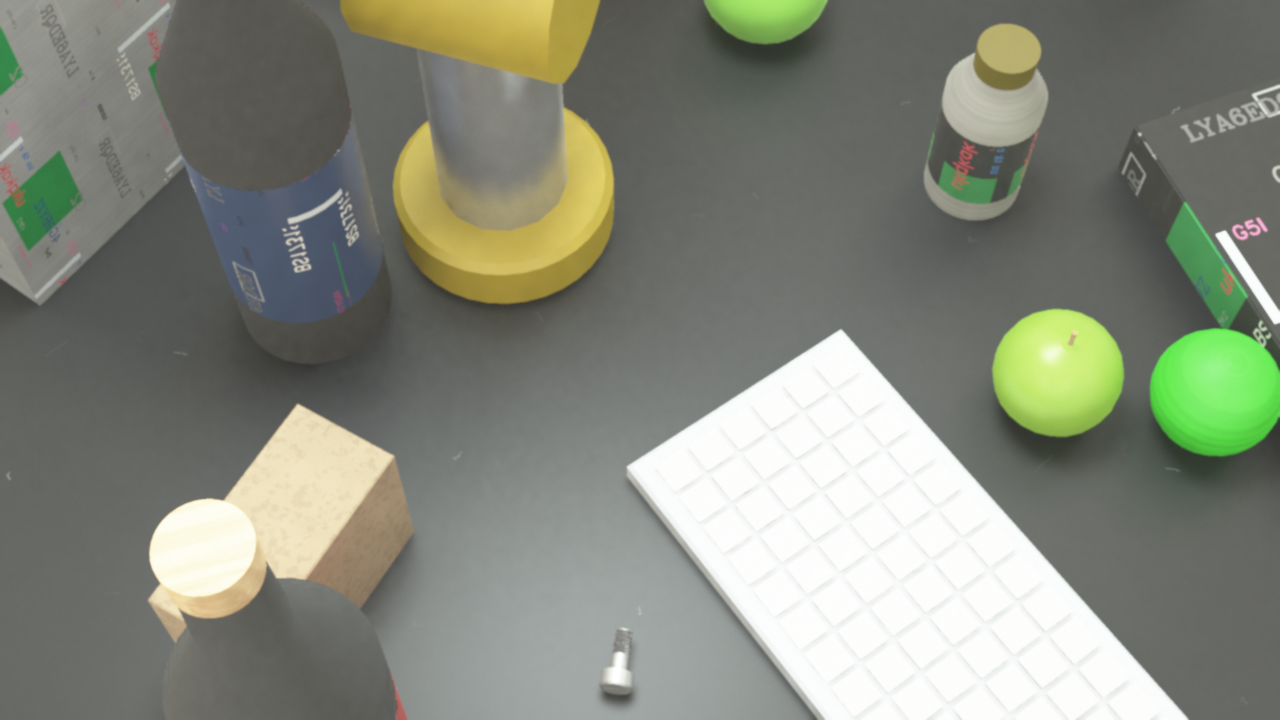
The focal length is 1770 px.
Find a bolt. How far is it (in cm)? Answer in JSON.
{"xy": [618, 670], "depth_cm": 78.8}
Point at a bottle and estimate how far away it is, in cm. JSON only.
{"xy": [987, 125], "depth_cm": 85.8}
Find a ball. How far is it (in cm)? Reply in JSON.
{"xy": [1216, 392], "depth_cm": 81.3}
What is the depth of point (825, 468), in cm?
83.6
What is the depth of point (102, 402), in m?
0.871
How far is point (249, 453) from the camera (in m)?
0.857
